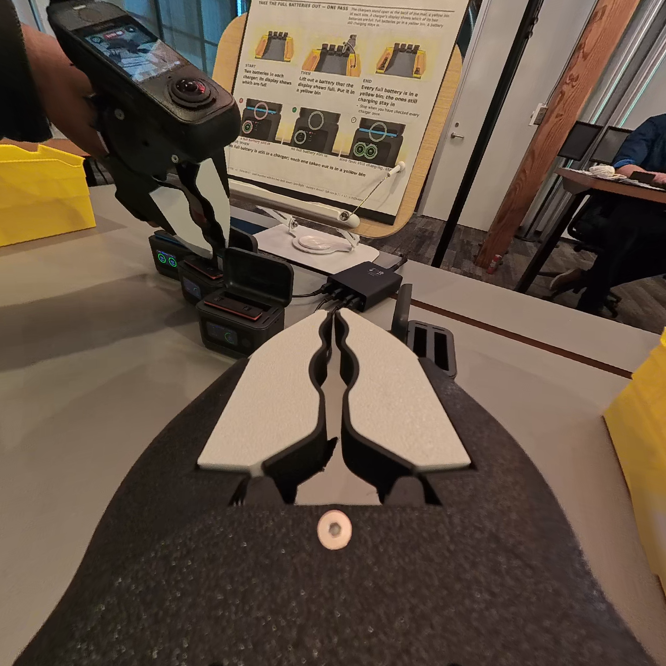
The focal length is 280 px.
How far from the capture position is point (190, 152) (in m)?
0.17

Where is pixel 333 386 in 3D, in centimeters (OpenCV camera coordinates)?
(0.1, 5.1, 27.6)

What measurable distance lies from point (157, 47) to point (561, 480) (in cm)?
41.3

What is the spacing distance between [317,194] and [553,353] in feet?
1.25

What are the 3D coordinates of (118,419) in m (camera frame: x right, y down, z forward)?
(-0.165, 0.066, 0.218)

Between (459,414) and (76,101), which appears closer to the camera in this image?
(459,414)

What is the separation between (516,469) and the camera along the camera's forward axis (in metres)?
0.06

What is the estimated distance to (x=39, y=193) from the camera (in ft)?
1.29

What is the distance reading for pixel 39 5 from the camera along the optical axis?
262.1 centimetres

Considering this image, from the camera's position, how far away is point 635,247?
161.6 centimetres

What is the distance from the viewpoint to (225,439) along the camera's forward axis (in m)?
0.07

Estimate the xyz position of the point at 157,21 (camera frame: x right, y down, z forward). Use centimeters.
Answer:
(-219.8, -389.0, 351.2)

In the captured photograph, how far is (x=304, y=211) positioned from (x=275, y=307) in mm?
171

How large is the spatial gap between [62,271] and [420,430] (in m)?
0.48

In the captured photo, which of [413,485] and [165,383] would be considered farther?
[165,383]

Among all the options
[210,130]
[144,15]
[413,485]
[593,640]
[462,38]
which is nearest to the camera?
[593,640]

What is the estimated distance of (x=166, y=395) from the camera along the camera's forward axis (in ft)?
0.79

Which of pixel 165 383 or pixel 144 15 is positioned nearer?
pixel 165 383

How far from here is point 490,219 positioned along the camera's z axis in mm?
3421

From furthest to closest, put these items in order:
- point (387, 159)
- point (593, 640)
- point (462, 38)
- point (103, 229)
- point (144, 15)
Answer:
point (144, 15) → point (462, 38) → point (103, 229) → point (387, 159) → point (593, 640)

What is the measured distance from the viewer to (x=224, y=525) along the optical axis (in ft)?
0.17

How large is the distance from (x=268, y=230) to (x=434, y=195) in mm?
3653

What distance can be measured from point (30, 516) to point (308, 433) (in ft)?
0.69
